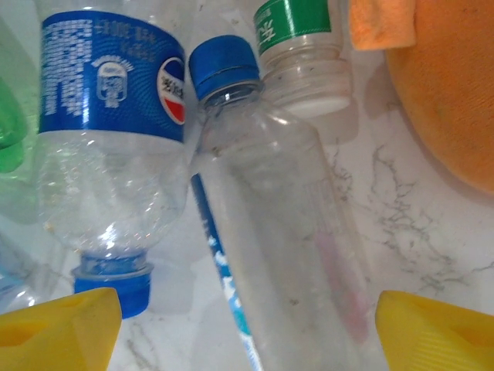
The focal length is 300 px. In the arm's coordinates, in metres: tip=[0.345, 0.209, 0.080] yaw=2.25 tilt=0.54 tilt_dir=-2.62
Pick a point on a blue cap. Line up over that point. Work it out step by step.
Blue cap: at (221, 62)
Spot straight below the gripper: (245, 294)
Gap right in the image ≈ -0.010 m
Gap up in the image ≈ 0.090 m
Image right, in the arm's axes = (cos(yaw), sin(yaw)) = (cos(2.25), sin(2.25)) = (-0.628, 0.778)
Image up, in the arm's axes = (-sin(yaw), cos(yaw)) = (-0.778, -0.628)
Move = gap right × image right + gap up × image up = -0.010 × (-0.628, 0.778) + 0.090 × (-0.778, -0.628) = (-0.064, -0.064) m
Goal = tip + move = (0.345, 0.209) + (-0.064, -0.064) = (0.281, 0.145) m
Distance to move = √((-0.064)² + (-0.064)²) = 0.091 m
Lined up to begin with (within 0.02 m)? 0.091 ≥ 0.02, so no
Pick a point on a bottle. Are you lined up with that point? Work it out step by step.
Bottle: at (112, 168)
Spot straight below the gripper: (245, 294)
Gap right in the image ≈ -0.047 m
Gap up in the image ≈ 0.044 m
Image right, in the arm's axes = (cos(yaw), sin(yaw)) = (cos(2.25), sin(2.25)) = (-0.628, 0.778)
Image up, in the arm's axes = (-sin(yaw), cos(yaw)) = (-0.778, -0.628)
Move = gap right × image right + gap up × image up = -0.047 × (-0.628, 0.778) + 0.044 × (-0.778, -0.628) = (-0.005, -0.064) m
Goal = tip + move = (0.345, 0.209) + (-0.005, -0.064) = (0.340, 0.145) m
Distance to move = √((-0.005)² + (-0.064)²) = 0.064 m
Lined up (within 0.02 m)? 0.064 ≥ 0.02, so no
